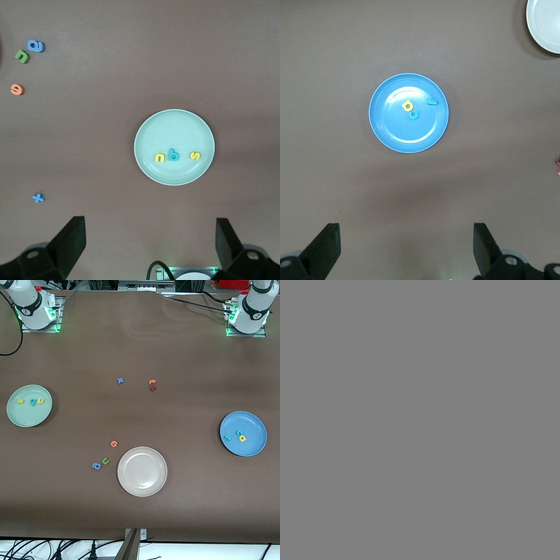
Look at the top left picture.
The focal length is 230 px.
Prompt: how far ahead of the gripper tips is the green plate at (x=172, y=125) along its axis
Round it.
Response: About 16 inches, forward only.

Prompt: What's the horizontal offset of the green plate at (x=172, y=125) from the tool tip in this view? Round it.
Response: Roughly 1 inch to the right.

